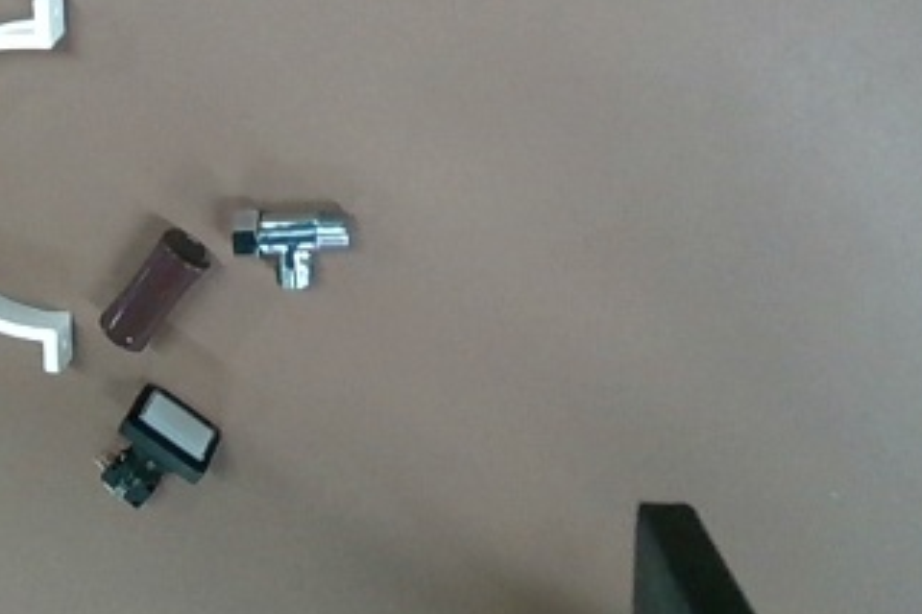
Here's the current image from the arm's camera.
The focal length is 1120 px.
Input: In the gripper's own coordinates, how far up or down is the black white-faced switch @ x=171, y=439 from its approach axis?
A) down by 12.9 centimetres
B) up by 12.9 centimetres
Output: A
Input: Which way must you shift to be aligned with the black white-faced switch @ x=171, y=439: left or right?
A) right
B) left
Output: B
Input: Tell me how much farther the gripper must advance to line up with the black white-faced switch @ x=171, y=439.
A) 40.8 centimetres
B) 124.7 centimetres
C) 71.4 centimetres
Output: A
